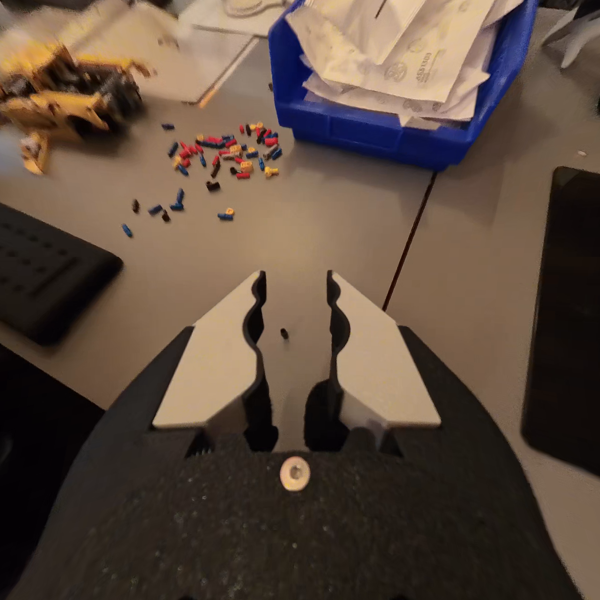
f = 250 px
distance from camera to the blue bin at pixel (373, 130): 0.256 m
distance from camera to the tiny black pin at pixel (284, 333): 0.215 m
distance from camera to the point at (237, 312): 0.101 m
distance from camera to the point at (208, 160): 0.321 m
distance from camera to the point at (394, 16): 0.227 m
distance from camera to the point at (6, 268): 0.247 m
